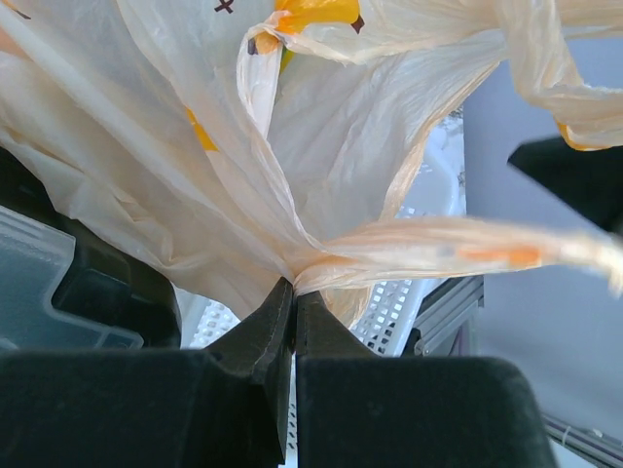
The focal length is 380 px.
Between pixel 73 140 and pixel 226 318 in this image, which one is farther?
pixel 226 318

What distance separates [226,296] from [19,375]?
130mm

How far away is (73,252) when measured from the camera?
0.12 metres

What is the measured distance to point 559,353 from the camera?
2.278 feet

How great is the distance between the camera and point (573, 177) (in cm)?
20.5

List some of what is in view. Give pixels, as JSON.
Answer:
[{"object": "bag", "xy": [341, 146]}]

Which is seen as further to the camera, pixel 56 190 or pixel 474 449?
pixel 56 190

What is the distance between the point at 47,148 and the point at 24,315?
0.07m

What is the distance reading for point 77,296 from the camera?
0.12m

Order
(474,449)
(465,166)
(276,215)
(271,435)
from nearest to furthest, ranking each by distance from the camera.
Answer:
(474,449) → (271,435) → (276,215) → (465,166)

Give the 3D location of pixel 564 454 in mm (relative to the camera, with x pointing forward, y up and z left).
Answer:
(701, -401, -464)

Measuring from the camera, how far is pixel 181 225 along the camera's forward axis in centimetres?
15.4

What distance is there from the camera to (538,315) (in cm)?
69.7

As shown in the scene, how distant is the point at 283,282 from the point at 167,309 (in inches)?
1.80

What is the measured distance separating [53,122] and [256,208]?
86mm

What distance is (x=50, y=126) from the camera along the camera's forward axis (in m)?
0.14

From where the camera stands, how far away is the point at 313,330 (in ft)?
0.30

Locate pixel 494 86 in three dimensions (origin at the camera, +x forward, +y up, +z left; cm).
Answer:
(59.1, 23.8, -28.3)
